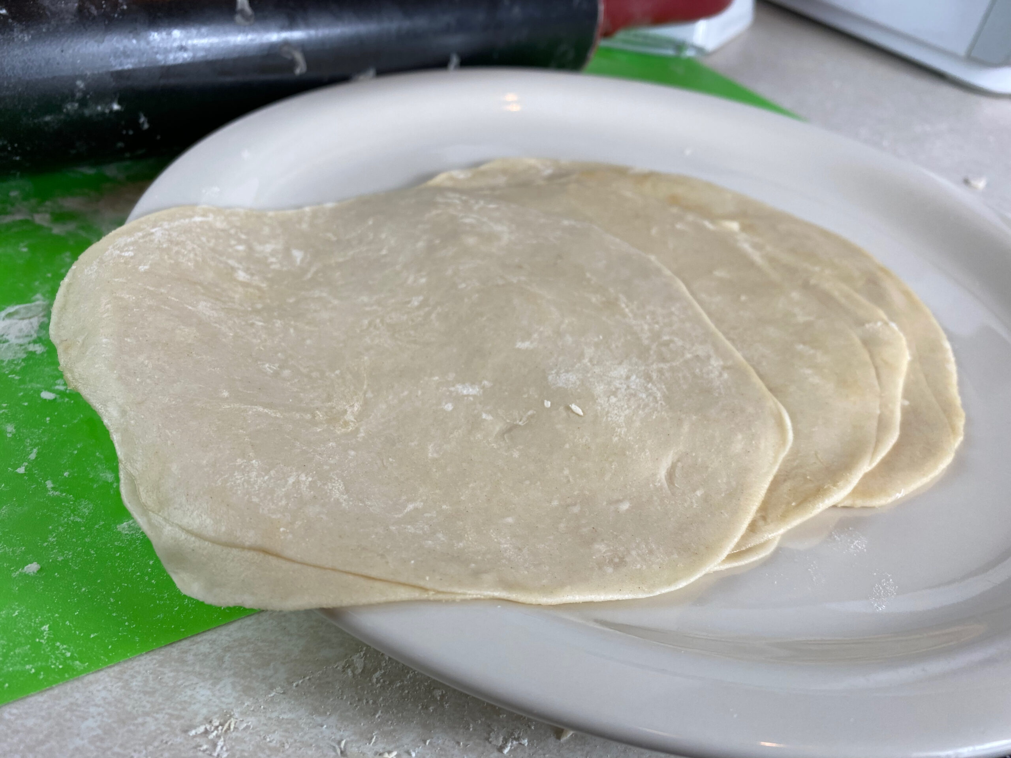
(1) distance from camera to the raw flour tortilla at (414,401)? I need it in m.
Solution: ~0.323 m
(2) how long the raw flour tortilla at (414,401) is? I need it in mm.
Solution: ~200 mm
